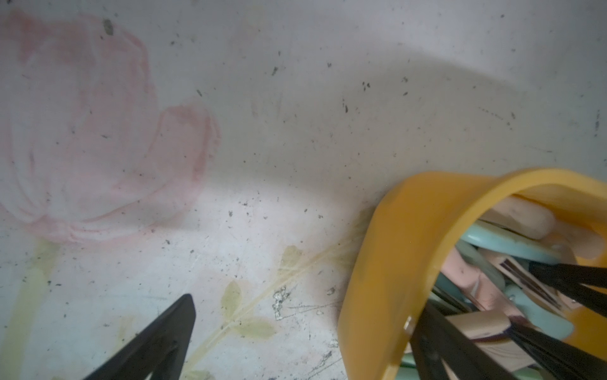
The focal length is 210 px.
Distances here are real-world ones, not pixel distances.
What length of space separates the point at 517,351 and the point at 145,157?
25.3cm

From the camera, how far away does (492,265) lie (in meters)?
0.146

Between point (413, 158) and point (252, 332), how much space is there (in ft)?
0.509

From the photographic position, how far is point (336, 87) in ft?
0.403

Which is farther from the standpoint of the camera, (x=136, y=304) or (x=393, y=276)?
(x=136, y=304)

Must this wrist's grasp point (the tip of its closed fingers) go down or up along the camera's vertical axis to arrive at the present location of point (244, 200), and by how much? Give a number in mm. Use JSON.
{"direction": "up", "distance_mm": 43}

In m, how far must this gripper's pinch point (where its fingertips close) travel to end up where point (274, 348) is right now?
0.084

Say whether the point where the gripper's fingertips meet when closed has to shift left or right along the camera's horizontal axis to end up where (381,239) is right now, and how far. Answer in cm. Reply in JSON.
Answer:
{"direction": "right", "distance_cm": 4.4}

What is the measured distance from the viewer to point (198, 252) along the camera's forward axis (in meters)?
0.128

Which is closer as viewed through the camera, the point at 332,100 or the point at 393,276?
the point at 393,276

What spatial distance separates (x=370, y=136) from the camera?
13.2 cm

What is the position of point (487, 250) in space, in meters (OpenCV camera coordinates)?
(0.124, 0.040, 0.141)

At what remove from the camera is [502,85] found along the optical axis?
14.2 cm

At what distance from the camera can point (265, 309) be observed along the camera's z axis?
144mm

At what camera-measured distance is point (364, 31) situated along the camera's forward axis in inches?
4.70

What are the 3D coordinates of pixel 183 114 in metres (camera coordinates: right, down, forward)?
(-0.062, -0.035, 0.112)

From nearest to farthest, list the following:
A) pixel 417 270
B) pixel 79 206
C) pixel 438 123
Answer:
pixel 417 270 → pixel 79 206 → pixel 438 123

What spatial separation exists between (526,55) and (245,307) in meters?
0.242

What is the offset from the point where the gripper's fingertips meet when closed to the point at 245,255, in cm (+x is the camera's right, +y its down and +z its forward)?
(-3.5, -1.0, 3.9)

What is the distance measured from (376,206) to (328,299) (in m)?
0.070

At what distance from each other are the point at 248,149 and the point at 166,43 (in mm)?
61

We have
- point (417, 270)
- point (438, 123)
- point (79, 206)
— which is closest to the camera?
point (417, 270)

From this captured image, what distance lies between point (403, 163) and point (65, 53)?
0.187 meters

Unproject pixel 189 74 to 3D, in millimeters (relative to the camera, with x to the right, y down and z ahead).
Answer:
(-56, -53, 109)

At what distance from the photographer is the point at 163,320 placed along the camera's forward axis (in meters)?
0.077

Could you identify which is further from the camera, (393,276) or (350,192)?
(350,192)

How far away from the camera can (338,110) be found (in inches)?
4.95
